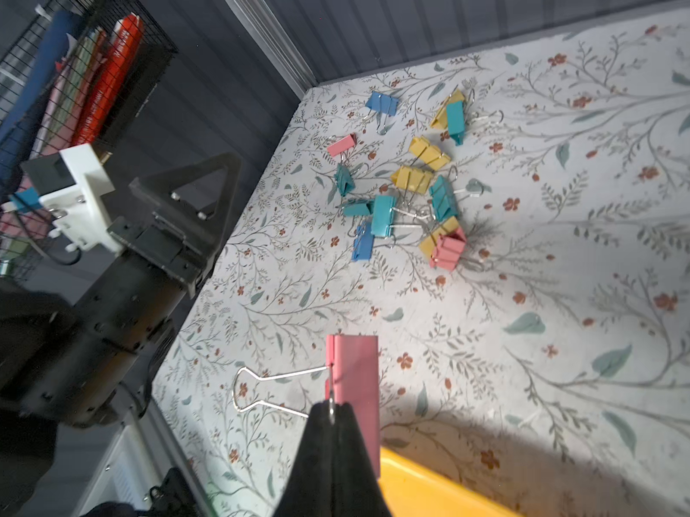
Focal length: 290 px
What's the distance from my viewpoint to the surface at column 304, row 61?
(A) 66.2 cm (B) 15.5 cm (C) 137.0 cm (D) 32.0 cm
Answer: (A) 66.2 cm
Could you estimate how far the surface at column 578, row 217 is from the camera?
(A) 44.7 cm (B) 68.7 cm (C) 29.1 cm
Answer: (C) 29.1 cm
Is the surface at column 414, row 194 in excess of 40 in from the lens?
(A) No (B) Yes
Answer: (A) No
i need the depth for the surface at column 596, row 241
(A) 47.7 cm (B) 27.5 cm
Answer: (B) 27.5 cm
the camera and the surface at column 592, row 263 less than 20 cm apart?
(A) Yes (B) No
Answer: (B) No
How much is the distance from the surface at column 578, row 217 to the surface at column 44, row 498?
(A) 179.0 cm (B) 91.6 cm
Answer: (B) 91.6 cm
